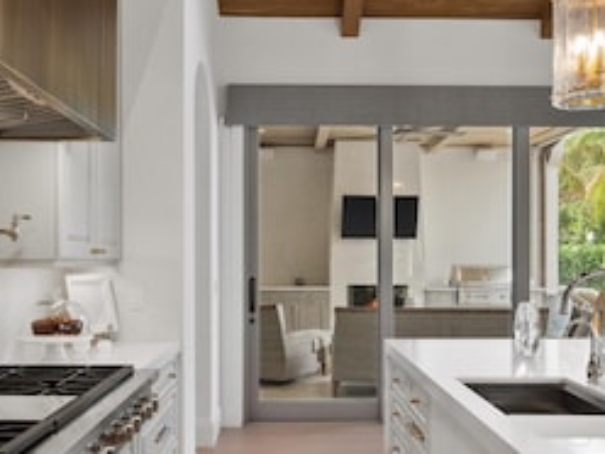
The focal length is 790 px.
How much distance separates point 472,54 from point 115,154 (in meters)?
3.22

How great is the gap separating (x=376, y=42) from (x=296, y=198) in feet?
4.29

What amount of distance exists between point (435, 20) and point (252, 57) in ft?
4.58

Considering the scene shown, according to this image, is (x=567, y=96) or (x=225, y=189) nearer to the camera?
(x=567, y=96)

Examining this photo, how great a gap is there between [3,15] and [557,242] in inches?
208

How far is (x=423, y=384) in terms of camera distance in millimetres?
2712

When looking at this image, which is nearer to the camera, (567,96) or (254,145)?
(567,96)

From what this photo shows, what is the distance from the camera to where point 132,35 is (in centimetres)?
410

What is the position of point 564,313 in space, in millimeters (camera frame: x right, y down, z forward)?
(852, 284, 2570)

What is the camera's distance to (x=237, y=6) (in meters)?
5.90

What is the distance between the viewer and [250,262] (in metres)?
5.96

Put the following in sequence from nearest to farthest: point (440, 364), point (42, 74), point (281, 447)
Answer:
point (42, 74) < point (440, 364) < point (281, 447)

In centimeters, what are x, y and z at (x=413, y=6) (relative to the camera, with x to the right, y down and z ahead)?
(81, -161, 593)

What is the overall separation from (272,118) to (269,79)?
0.31m

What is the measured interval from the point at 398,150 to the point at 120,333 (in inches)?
120

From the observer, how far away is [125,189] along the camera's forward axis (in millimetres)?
3964

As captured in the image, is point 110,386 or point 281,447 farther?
point 281,447

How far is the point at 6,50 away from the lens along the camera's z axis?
178 centimetres

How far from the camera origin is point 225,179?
19.4 ft

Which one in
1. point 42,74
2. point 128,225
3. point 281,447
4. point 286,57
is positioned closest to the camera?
point 42,74

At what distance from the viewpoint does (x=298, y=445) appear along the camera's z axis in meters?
5.13

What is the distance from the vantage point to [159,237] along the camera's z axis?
3.91 meters

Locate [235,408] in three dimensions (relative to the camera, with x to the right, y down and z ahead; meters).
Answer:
(-0.49, 1.34, 5.73)
